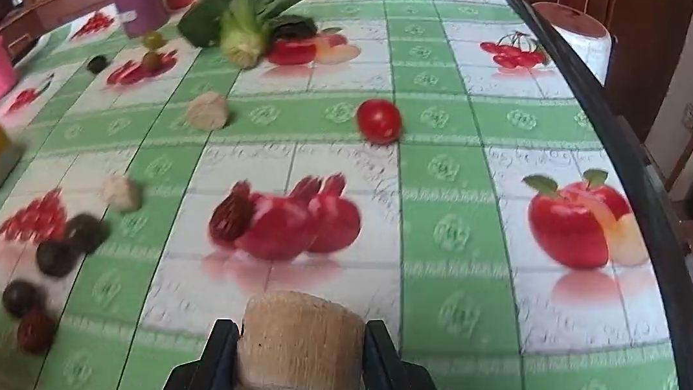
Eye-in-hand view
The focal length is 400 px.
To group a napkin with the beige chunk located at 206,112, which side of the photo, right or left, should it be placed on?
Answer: left
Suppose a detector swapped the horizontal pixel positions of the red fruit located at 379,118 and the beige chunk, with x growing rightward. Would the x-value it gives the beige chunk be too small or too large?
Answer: too large
